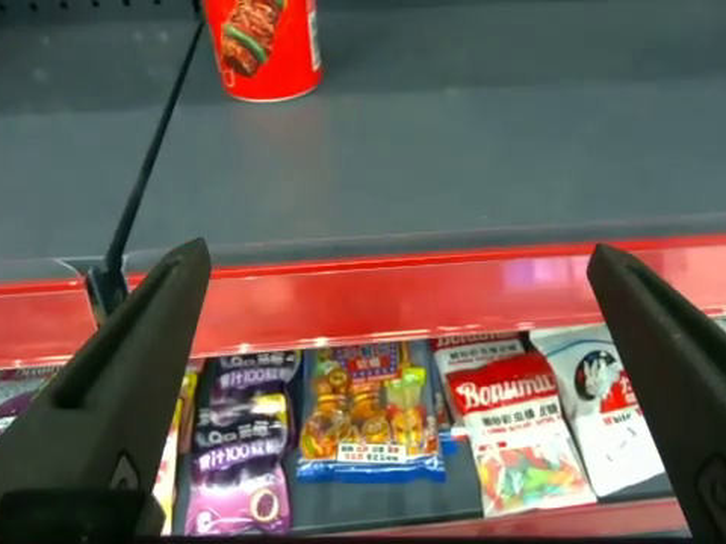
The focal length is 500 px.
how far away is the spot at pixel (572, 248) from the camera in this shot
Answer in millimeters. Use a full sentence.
The spot at pixel (572, 248) is at a depth of 223 millimeters.
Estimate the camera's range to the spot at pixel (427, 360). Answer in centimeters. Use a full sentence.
In this image, the depth of the spot at pixel (427, 360) is roughly 61.8 centimeters.
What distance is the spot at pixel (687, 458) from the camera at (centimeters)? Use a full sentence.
Seen from the camera, the spot at pixel (687, 458) lies at a depth of 9.1 centimeters.
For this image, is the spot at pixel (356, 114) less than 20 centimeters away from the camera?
no
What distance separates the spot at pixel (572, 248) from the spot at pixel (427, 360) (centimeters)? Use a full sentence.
The vector from the spot at pixel (572, 248) to the spot at pixel (427, 360) has a length of 41.3 centimeters.
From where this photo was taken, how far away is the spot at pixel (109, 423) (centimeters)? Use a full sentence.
Measured from the camera, the spot at pixel (109, 423) is 7.4 centimeters away.
